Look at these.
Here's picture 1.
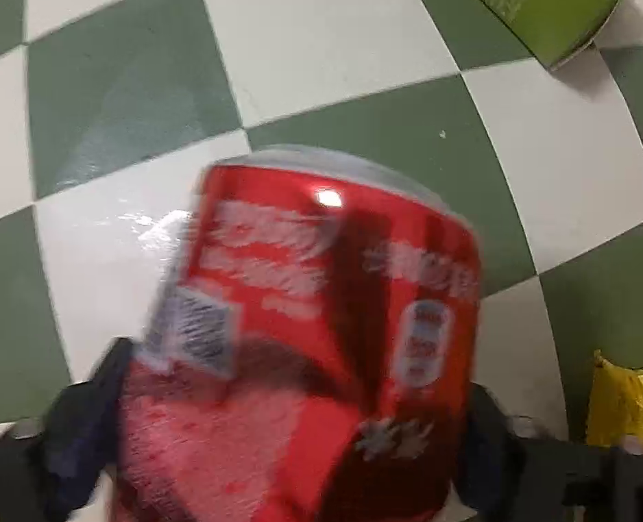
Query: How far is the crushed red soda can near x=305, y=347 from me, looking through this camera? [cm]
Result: 7.0 cm
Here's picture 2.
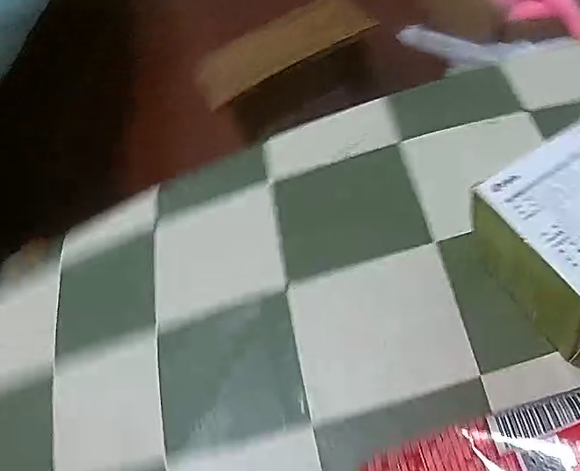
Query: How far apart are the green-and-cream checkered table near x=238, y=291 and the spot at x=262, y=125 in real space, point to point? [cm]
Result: 64.5 cm
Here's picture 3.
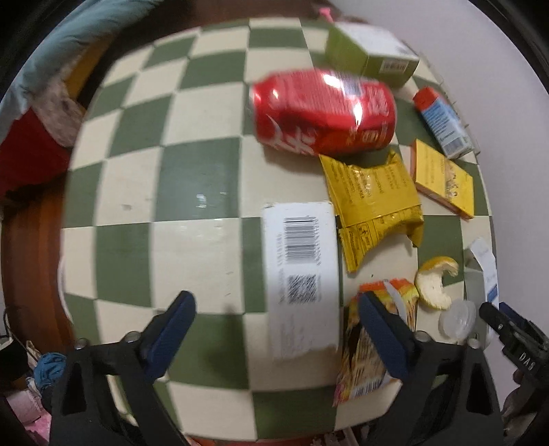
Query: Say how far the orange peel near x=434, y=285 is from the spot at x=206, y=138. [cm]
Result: 24.2 cm
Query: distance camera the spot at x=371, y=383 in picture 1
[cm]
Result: 7.1 cm
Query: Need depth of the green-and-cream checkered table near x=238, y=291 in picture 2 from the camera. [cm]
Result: 30.5 cm
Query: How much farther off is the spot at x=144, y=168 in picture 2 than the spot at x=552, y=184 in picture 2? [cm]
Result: 90.3 cm
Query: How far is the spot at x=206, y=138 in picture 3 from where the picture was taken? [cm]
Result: 17.0 cm
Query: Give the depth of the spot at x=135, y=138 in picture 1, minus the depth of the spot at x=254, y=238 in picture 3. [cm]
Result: -2.2 cm
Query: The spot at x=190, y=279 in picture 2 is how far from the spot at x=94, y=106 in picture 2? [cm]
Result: 118.1 cm
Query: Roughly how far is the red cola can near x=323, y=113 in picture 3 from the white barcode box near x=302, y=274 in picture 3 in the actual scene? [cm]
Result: 10.0 cm
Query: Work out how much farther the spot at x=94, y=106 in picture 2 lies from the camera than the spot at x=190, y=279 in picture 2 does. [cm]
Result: 102.0 cm
